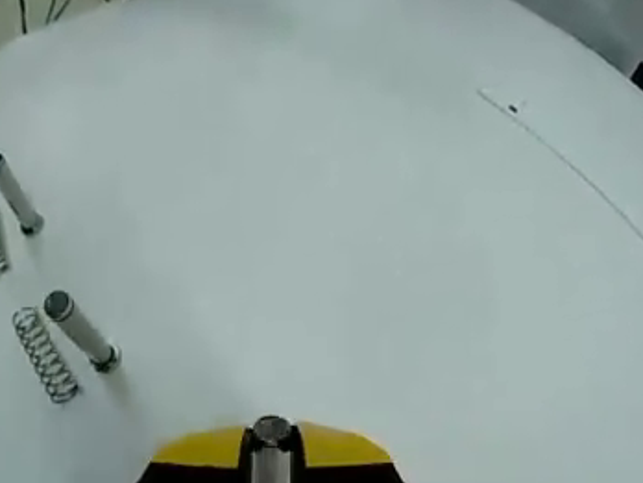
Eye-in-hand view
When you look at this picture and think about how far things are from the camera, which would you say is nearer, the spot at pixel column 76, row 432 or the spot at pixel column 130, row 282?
spot at pixel column 76, row 432
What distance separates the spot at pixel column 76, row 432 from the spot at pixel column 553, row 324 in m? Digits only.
0.269
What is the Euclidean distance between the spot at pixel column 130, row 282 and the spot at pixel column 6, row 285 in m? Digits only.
0.081
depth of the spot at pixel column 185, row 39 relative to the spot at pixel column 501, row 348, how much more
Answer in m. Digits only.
0.161
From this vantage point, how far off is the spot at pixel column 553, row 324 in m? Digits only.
0.212
